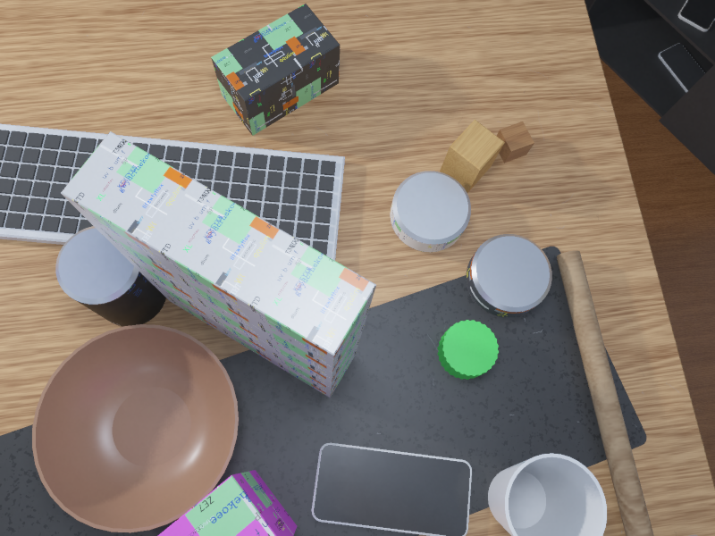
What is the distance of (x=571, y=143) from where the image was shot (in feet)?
2.429

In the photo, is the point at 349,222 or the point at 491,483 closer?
the point at 491,483

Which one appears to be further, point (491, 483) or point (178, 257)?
point (491, 483)

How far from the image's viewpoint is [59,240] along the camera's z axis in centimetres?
66.2

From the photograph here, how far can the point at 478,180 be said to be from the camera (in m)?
0.714

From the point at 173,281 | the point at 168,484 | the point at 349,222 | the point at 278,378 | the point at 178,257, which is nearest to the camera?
the point at 178,257

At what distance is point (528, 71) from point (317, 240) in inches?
13.37

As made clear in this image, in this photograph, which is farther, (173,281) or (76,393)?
(76,393)

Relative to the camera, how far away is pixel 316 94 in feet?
2.411

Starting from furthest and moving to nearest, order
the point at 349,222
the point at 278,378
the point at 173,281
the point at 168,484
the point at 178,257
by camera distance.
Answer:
the point at 349,222 → the point at 278,378 → the point at 168,484 → the point at 173,281 → the point at 178,257

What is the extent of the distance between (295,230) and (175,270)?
0.272 metres

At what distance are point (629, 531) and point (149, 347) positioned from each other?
1.626ft

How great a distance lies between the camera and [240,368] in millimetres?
644

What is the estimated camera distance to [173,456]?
0.612 meters

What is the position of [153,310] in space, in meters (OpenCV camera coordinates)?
(-0.207, 0.043, 0.637)

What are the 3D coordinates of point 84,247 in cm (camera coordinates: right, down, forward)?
(-24.4, -1.8, 56.1)

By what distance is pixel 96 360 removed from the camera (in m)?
0.605

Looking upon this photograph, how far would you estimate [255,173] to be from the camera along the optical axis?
0.691 metres

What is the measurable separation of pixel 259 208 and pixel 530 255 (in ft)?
0.959

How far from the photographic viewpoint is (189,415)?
624mm

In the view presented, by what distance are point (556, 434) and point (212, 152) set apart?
0.474 meters

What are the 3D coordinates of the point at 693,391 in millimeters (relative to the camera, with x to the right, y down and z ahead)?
(762, 280, 1422)

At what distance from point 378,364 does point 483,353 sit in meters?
0.108
